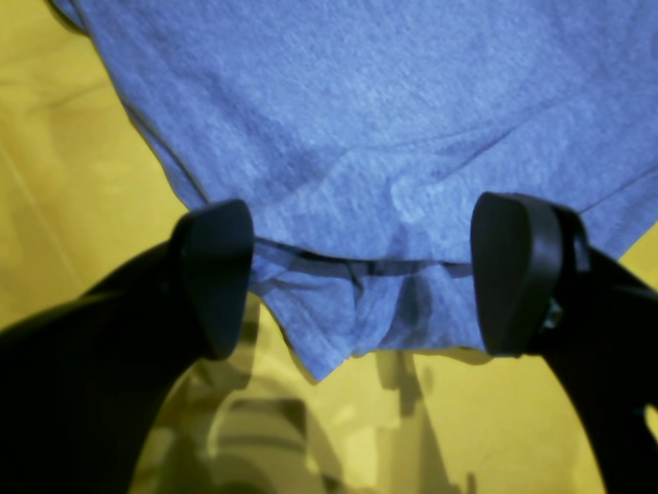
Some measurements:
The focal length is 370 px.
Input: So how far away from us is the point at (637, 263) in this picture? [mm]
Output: 239 mm
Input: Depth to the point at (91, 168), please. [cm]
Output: 22 cm
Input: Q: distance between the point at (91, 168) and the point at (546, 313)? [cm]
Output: 24 cm
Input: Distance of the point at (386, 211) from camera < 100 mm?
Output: nope
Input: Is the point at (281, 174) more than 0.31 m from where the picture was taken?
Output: nope
